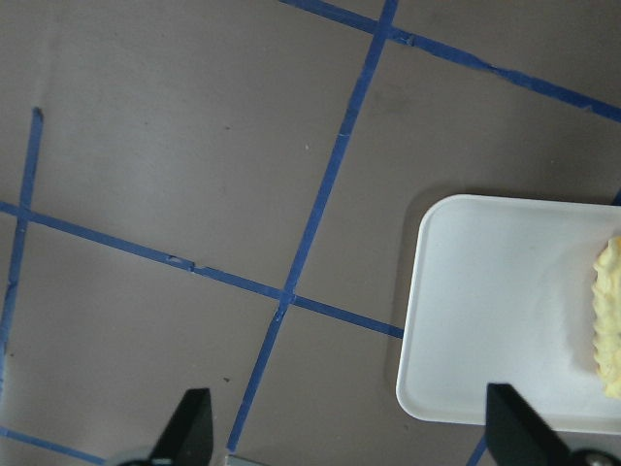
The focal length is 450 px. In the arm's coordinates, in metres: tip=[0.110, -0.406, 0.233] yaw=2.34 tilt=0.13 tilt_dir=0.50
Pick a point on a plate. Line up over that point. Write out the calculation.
Plate: at (501, 310)
Going straight down, the gripper lands at: (335, 234)
Error right in the picture ≈ 0.149 m
Error up in the picture ≈ -0.073 m
Picture right, in the arm's axes = (cos(yaw), sin(yaw)) = (cos(2.34), sin(2.34)) = (-0.696, 0.718)
Picture up, in the arm's axes = (-sin(yaw), cos(yaw)) = (-0.718, -0.696)
Move = error right * picture right + error up * picture up = 0.149 * (-0.696, 0.718) + (-0.073) * (-0.718, -0.696) = (-0.051, 0.158) m
Target = tip + move = (0.110, -0.406) + (-0.051, 0.158) = (0.059, -0.248) m
Length of the move = sqrt((-0.051)^2 + 0.158^2) = 0.166 m
Lined up before moving (within 0.02 m)? 0.166 >= 0.02, so no
